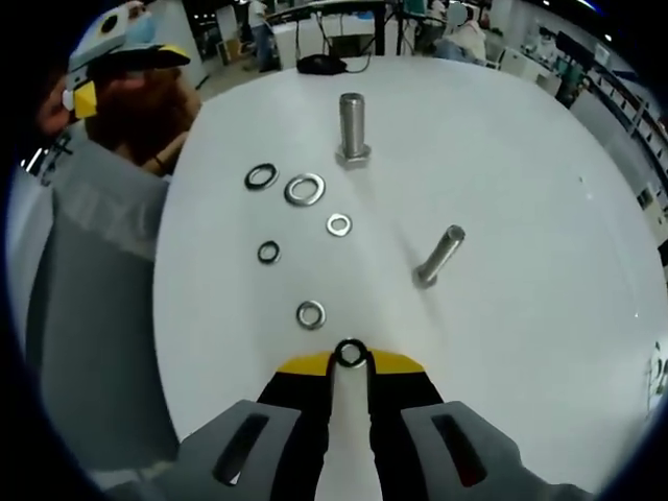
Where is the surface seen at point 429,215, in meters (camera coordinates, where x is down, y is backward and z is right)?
(-0.031, -0.165, 0.069)

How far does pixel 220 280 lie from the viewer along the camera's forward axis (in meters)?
0.155

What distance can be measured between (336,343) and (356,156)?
15.4cm

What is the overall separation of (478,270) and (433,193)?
0.075m

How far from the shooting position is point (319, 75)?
0.317 meters

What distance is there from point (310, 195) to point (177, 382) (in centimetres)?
19.7

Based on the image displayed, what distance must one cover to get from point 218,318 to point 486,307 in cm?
19.5

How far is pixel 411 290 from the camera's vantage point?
141 millimetres

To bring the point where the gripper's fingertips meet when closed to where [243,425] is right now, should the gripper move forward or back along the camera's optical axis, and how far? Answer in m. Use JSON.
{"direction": "back", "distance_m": 0.079}

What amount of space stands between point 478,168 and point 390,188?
0.106 m

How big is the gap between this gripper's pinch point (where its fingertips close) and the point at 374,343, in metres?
0.017

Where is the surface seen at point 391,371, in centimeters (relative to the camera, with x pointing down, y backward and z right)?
(4.8, -8.2, 2.1)

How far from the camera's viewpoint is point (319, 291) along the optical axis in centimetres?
14.6

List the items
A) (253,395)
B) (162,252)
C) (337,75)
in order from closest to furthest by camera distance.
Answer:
(253,395)
(162,252)
(337,75)

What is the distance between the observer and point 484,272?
14.1cm

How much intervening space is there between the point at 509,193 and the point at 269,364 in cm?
25.8

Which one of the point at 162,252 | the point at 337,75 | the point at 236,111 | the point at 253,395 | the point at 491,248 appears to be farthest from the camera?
the point at 337,75

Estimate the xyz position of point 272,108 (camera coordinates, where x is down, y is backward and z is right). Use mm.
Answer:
(-220, -267, -104)

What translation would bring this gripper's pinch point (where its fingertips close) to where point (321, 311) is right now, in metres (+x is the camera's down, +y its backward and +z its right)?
(-0.025, -0.014, -0.017)

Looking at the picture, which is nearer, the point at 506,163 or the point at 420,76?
the point at 506,163

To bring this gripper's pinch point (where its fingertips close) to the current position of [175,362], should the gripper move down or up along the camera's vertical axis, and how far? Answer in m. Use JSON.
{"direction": "down", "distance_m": 0.026}

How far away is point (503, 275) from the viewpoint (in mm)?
138

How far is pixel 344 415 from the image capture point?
0.110 m

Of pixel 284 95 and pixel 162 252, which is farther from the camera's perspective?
pixel 284 95

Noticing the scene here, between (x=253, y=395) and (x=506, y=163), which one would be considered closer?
(x=253, y=395)

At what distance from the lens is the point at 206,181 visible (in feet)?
0.685

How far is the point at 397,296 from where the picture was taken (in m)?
0.140
